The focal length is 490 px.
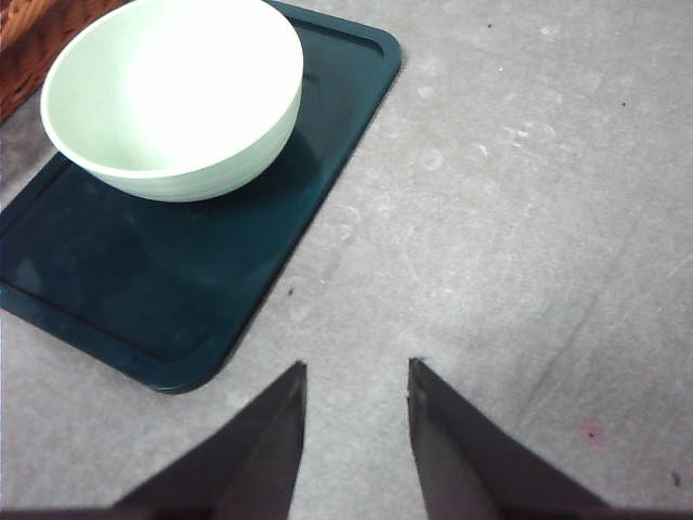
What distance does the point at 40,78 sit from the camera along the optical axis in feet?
1.040

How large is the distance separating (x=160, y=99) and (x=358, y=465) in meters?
0.233

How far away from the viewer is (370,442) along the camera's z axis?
22.4 cm

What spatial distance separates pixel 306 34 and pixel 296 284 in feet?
0.632

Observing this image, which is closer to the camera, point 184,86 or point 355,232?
point 355,232

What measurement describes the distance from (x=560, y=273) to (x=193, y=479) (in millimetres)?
229

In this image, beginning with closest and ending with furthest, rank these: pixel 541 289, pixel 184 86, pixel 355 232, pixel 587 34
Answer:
pixel 541 289 → pixel 355 232 → pixel 184 86 → pixel 587 34

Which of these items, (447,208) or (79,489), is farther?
(447,208)

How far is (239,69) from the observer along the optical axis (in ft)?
0.955

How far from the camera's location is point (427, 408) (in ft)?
0.322

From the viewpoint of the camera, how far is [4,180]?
296 mm

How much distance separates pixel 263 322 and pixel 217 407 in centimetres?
4.6

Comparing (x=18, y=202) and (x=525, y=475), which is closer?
(x=525, y=475)

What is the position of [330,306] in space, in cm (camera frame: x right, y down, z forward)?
(-1.3, 2.5, 25.5)

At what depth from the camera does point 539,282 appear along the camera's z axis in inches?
10.10

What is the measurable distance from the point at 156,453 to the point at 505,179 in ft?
0.763

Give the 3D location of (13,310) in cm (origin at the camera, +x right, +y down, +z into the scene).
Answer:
(-17.4, 2.6, 25.0)

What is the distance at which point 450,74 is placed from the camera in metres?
0.329

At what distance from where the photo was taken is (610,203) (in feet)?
0.908

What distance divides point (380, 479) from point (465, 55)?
0.272 metres

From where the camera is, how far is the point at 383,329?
0.814 feet

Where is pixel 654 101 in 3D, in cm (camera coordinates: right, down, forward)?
(18.8, -9.9, 31.0)

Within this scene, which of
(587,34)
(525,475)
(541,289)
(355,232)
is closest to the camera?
(525,475)
